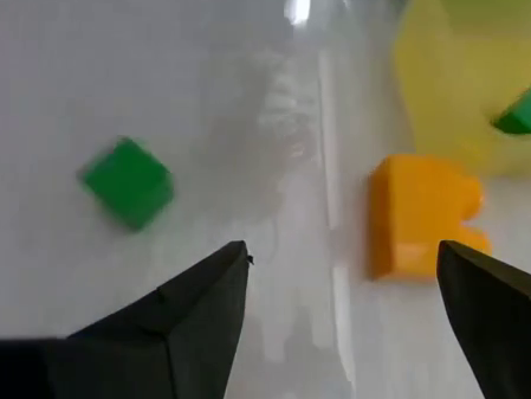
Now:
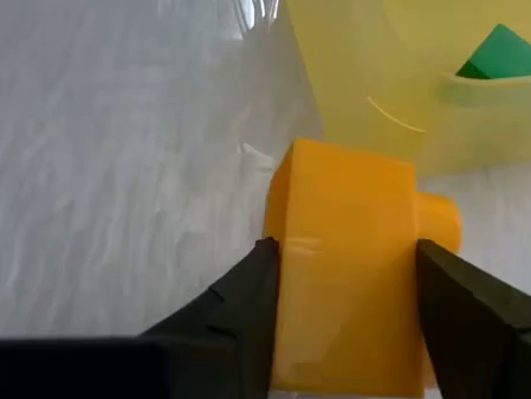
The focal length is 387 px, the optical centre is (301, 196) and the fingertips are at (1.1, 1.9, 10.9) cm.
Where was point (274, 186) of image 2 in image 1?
[374, 187]
